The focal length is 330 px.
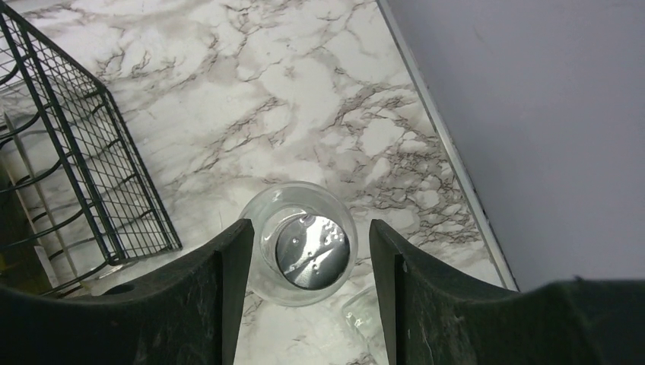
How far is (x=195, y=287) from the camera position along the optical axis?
0.271 feet

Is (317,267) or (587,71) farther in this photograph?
(587,71)

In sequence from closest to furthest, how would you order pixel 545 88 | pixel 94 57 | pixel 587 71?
1. pixel 587 71
2. pixel 545 88
3. pixel 94 57

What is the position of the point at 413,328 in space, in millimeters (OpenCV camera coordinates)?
(21, 34, 78)

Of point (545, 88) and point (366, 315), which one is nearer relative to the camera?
point (545, 88)

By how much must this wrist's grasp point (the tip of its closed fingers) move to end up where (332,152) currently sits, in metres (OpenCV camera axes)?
(0.015, -0.057, 0.242)

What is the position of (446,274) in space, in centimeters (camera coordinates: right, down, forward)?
(3.1, 2.3, 8.4)

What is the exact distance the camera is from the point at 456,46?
0.388 m

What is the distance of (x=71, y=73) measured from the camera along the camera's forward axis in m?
0.352

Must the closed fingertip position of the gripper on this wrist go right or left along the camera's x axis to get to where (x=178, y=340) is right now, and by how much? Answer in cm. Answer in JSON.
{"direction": "left", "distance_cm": 2.7}

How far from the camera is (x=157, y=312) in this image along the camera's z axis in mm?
64

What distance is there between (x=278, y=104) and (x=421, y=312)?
13.71 inches

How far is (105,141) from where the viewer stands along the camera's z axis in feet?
1.162

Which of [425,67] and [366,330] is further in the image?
[425,67]

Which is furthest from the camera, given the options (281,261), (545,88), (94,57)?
(94,57)

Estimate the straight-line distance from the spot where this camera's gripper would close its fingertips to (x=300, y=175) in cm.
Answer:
23.5

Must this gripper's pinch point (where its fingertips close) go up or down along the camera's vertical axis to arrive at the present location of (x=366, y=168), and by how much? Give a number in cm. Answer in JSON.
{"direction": "up", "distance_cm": 3.8}

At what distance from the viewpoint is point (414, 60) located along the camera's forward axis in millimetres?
440

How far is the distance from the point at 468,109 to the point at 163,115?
362mm

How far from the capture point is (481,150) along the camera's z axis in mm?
412

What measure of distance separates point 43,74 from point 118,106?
0.126m

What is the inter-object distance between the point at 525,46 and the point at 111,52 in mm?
434

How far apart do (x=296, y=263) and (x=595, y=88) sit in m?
0.284

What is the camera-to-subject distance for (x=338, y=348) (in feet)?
1.190

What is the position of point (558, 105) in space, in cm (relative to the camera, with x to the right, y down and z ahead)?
(21.3, -7.2, 29.7)

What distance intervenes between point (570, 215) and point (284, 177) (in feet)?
0.985

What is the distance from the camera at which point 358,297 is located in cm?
37.3
